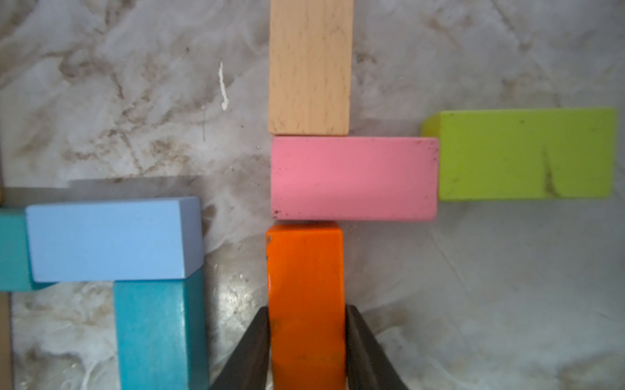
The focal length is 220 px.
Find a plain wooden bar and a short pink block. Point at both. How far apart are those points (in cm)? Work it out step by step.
Plain wooden bar: at (311, 26), depth ≈ 7.7 cm
Short pink block: at (337, 177), depth ≈ 7.9 cm
Offset across the image ≈ 5.0 cm
Depth offset = 7.9 - 7.7 = 0.2 cm
Distance = √(offset across the image² + depth offset²) = √(5.0² + 0.2²) = 5.0 cm
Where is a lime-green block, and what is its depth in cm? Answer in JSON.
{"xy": [511, 153], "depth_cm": 7.7}
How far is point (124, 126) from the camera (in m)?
0.095
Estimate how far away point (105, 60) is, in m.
0.093
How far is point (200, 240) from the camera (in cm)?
9.3
